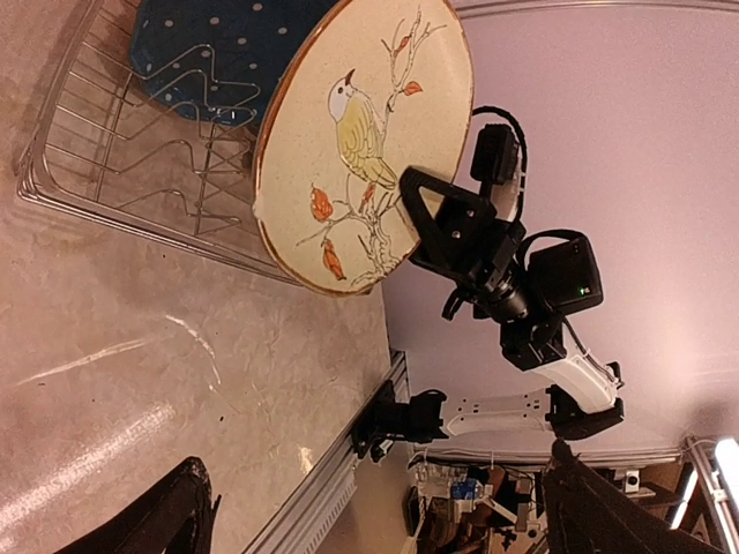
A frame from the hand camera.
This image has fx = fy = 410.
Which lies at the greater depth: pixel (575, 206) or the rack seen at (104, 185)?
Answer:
Looks like pixel (575, 206).
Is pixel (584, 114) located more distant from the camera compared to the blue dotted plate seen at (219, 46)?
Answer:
yes
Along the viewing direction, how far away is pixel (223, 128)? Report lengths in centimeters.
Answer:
40.9 centimeters, roughly.
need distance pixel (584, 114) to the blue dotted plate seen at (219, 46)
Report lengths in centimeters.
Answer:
It comes to 68.2 centimeters.
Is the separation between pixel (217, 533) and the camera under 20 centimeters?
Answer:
no
